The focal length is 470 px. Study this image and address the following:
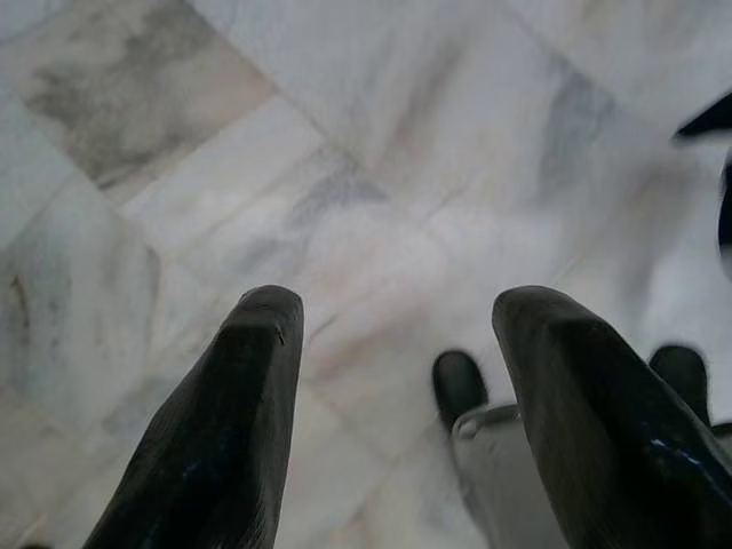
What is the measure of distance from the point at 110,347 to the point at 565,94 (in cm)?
74.0

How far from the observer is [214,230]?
2.217 feet

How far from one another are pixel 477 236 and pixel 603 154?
0.667ft

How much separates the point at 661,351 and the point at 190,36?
31.68 inches

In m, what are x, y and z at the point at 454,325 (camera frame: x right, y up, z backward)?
(0.104, -0.064, -0.633)

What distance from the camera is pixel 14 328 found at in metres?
0.70

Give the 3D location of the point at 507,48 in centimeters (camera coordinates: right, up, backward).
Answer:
(18.4, 32.6, -66.6)

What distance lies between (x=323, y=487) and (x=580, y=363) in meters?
0.63

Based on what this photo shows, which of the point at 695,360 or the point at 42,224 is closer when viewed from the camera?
the point at 695,360

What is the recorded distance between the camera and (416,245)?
0.65m

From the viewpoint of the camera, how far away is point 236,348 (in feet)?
0.22

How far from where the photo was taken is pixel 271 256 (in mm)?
664

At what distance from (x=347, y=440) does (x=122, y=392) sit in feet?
1.08

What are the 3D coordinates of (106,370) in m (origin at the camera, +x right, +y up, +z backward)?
(-0.391, -0.132, -0.674)

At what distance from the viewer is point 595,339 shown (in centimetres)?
7.0

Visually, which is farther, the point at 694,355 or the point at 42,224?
the point at 42,224

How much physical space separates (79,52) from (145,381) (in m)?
0.54

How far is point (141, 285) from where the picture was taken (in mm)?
680

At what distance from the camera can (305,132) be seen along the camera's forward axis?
26.69 inches

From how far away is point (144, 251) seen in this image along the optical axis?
684mm

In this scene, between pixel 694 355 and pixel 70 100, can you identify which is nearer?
pixel 694 355
